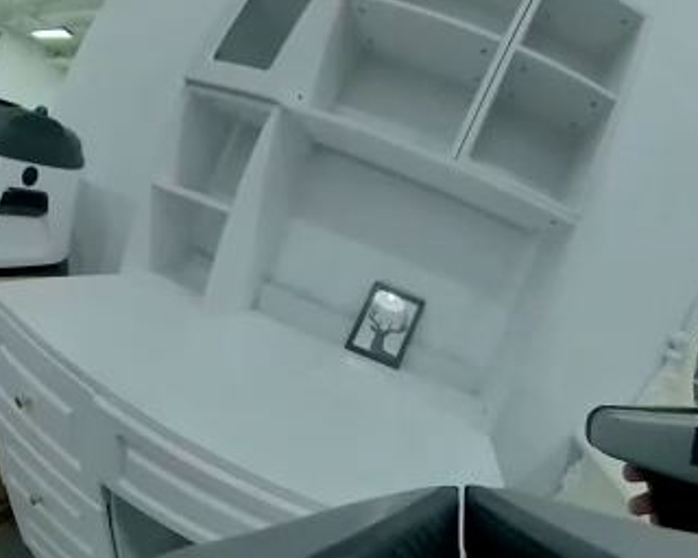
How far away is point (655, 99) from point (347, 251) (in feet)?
3.787

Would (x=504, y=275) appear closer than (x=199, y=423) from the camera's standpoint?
No

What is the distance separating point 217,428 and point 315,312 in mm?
565

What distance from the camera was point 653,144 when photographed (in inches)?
29.74

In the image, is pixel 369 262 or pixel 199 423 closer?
pixel 199 423

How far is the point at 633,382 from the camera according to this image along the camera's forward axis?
0.781m

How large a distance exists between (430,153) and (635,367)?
94.2 centimetres

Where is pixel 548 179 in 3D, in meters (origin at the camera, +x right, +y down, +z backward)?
(0.557, -0.312, -0.835)

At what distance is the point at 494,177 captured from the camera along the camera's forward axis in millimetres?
648

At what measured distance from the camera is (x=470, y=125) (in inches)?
25.91

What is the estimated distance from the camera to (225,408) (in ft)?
1.625

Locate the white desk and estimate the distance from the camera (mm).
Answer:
[221,375], 588 mm

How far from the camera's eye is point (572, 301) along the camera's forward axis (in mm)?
839

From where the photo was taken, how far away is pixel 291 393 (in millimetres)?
607

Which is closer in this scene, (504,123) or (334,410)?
(334,410)

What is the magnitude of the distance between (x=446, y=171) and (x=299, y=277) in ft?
1.731

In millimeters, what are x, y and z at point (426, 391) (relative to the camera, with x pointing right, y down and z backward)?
(192, 293, -814)

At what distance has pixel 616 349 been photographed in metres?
0.801
